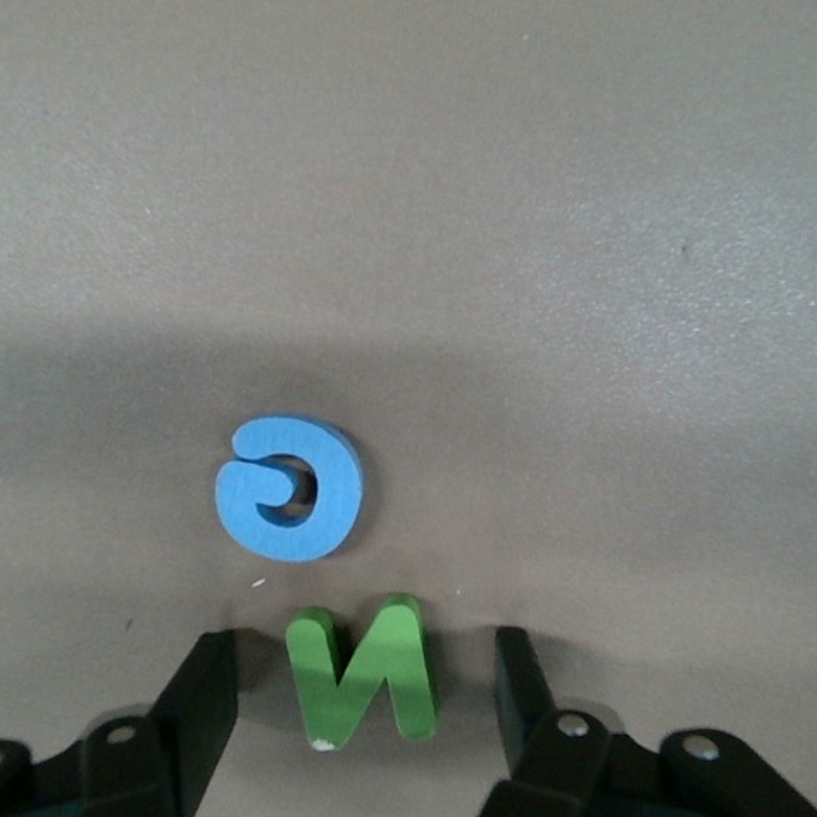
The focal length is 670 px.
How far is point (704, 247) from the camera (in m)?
0.14
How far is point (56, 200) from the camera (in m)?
0.15
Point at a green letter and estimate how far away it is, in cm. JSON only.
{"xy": [388, 655], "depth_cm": 14.5}
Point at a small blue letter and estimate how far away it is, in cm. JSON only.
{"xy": [254, 486], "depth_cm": 14.2}
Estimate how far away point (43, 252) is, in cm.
14.8
